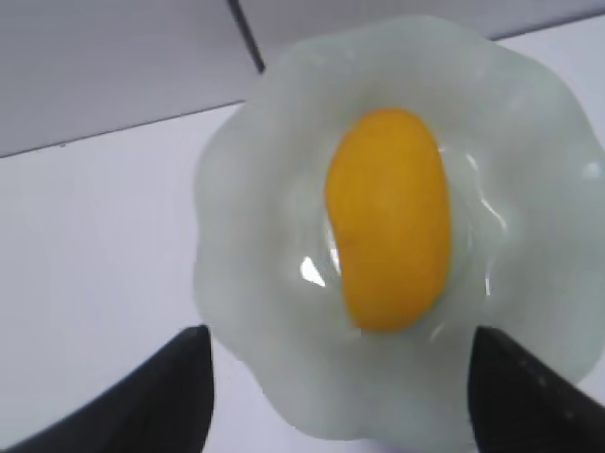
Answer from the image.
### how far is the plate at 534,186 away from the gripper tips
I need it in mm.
191 millimeters

